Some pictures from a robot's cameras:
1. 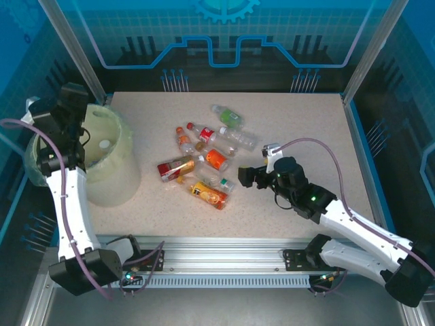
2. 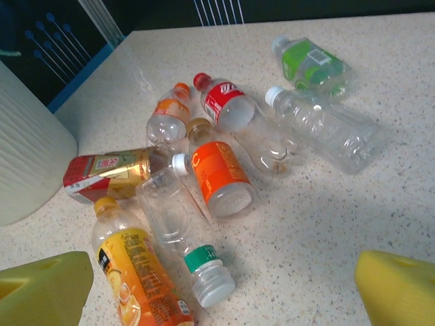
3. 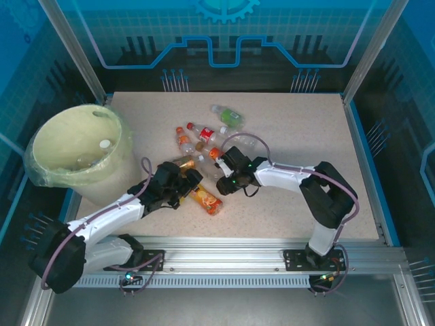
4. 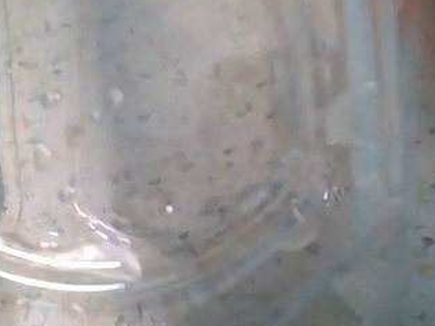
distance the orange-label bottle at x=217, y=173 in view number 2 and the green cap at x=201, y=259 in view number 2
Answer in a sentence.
It's about 9.4 cm.
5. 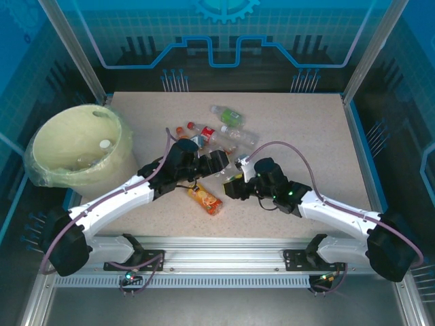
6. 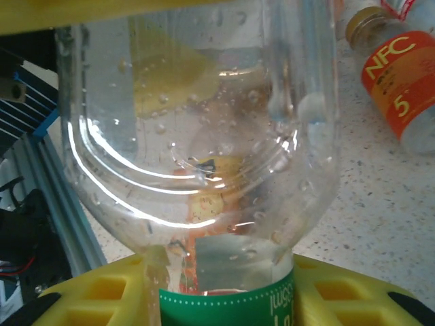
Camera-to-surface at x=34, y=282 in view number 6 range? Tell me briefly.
34.4 cm from the camera.
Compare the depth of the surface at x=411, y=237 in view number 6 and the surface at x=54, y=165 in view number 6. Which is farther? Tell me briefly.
Farther: the surface at x=54, y=165 in view number 6
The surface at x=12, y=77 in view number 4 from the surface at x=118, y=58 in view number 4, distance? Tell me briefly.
Around 2.4 cm, point to point.
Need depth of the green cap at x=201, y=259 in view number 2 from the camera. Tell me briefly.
About 26.4 cm.
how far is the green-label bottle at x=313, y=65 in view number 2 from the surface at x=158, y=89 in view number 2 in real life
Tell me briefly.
Approximately 31.7 cm.
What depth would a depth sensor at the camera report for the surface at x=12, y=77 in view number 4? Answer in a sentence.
Its depth is about 11.7 cm.
